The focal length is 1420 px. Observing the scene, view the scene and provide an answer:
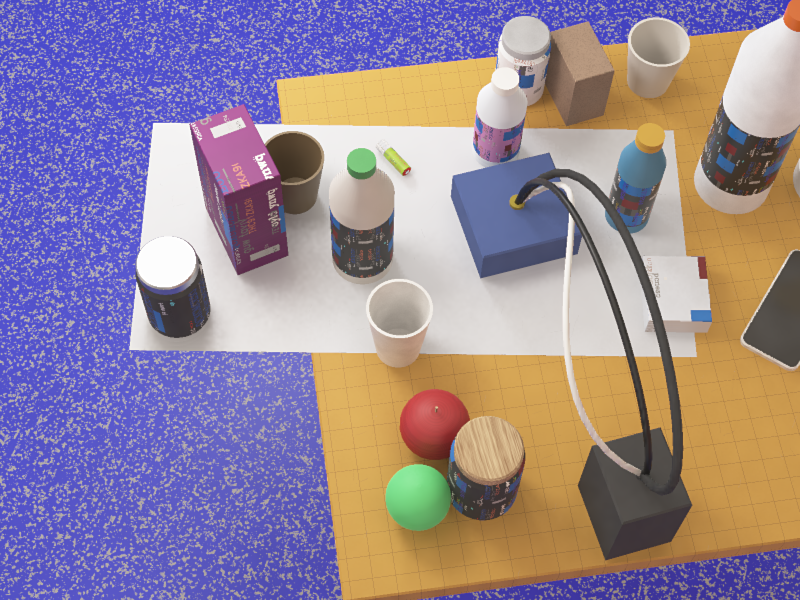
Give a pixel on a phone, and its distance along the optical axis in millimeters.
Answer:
[778, 319], 1568 millimeters

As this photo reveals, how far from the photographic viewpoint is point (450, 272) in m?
1.598

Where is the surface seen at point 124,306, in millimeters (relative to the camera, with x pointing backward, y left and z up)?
(-2368, 461, -11)

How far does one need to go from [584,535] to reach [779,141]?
1.539 feet

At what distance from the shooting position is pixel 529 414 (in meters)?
1.518

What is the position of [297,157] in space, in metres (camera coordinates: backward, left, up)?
(-1.622, 0.117, 0.163)

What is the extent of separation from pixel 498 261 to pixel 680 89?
352 mm

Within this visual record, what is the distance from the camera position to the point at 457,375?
5.048 feet

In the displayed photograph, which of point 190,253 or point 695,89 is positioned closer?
point 190,253

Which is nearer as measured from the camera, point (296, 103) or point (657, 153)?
point (657, 153)

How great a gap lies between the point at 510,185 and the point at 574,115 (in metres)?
0.148

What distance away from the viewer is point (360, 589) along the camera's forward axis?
1.425 meters

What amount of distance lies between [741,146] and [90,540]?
119.1 centimetres

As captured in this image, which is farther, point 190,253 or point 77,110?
point 77,110

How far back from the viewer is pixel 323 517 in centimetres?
220.0

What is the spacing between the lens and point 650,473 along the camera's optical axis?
4.487ft

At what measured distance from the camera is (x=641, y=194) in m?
1.552

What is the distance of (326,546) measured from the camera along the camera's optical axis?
2178 mm

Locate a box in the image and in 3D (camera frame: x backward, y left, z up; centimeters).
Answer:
[578, 73], at (-162.2, -20.5, 26.0)
